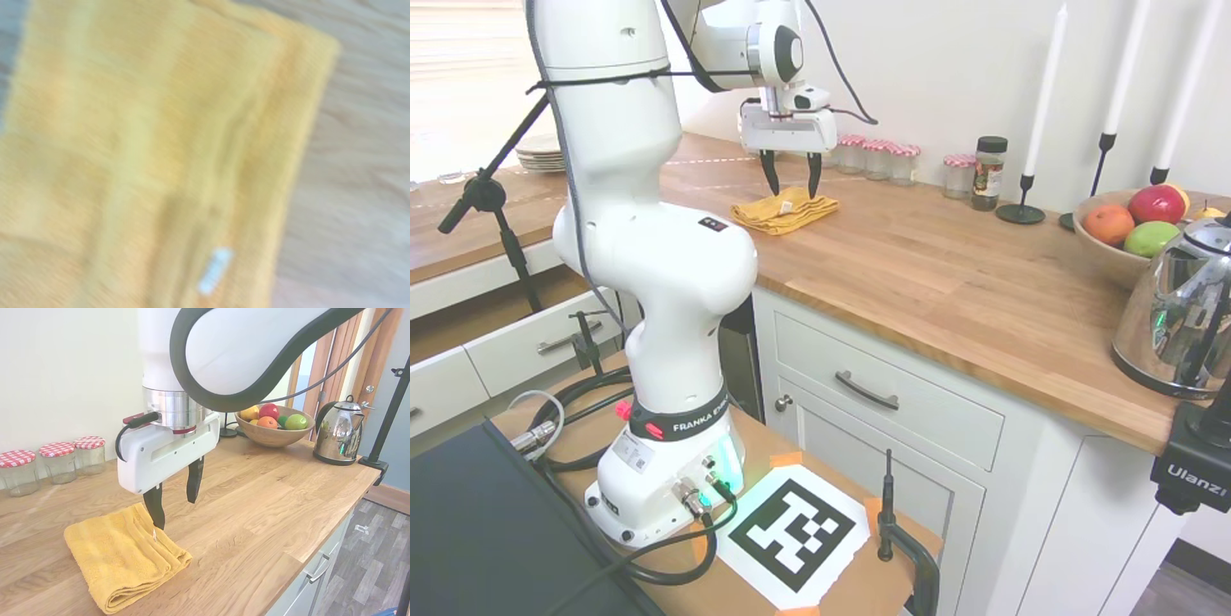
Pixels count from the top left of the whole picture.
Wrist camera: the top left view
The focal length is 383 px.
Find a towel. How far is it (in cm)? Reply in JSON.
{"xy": [147, 147], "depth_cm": 22.7}
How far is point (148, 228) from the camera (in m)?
0.224
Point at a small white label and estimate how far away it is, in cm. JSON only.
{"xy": [214, 272], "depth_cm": 22.6}
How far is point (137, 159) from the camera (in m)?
0.225
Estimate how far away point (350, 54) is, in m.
0.240
